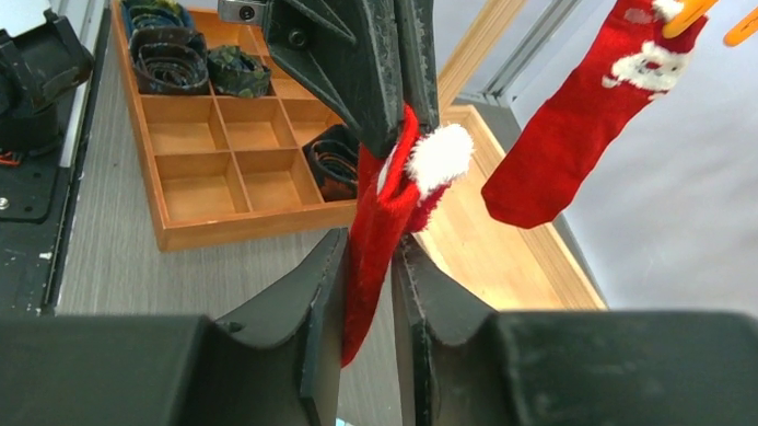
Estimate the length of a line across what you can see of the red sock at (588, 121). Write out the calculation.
Actual size ≈ 22.9 cm
Edges: (514, 225), (675, 1)
Size in pixels = √((675 − 514)² + (225 − 1)²) = 276 px
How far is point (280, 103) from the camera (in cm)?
61.2
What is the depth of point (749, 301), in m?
0.575
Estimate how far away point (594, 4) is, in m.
0.814
